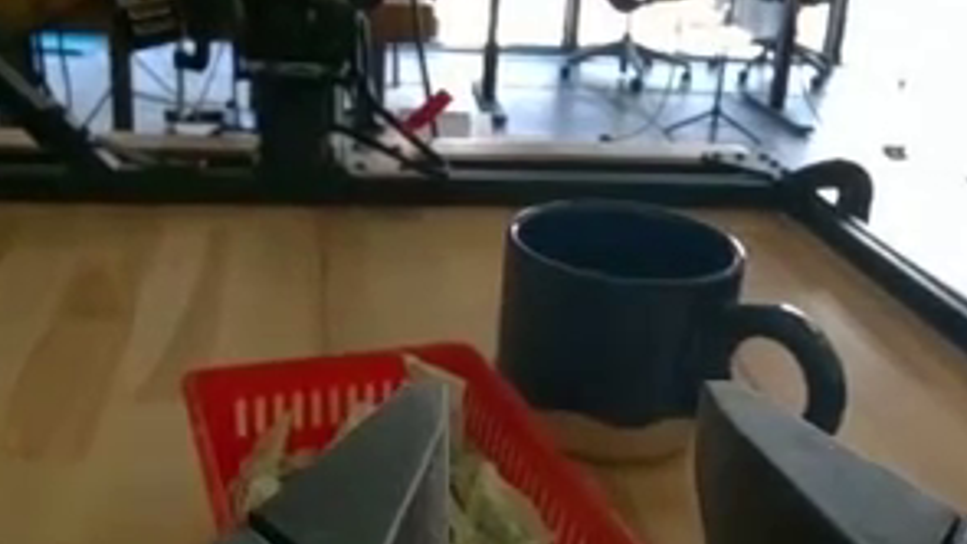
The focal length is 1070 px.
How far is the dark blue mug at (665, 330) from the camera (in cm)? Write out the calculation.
Physical size ≈ 13.5 cm
Edge pixels: (499, 330), (821, 330)
Size in the image = 821 - 499 = 322 px
Distance from the camera = focal length · physical size / size in the image = 1070 · 13.5 / 322 = 44.9 cm
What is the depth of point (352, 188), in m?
0.76
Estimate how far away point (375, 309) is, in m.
0.58
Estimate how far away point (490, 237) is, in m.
0.71
